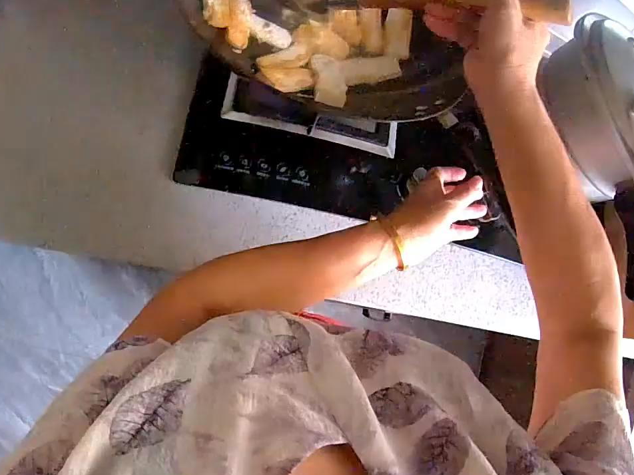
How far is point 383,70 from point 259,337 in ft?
1.299

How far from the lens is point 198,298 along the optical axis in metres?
0.323

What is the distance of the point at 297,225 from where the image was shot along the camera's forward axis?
1.734 feet

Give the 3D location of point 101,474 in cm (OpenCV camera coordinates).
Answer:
(-9.5, 10.6, 14.4)

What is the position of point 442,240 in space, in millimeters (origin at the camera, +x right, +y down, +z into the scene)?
(135, 0, 430)

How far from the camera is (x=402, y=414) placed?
0.227 m

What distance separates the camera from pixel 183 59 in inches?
20.95

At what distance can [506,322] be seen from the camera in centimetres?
59.9

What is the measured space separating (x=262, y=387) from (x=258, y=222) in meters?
0.321

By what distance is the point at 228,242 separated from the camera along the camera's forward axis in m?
0.501

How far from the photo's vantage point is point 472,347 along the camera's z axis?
144.4 cm

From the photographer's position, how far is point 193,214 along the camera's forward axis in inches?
19.75

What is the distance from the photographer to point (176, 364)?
22.1 cm

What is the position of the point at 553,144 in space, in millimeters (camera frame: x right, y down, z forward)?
(176, -74, 264)

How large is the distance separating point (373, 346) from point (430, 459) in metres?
0.109

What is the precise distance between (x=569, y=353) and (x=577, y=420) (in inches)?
2.29
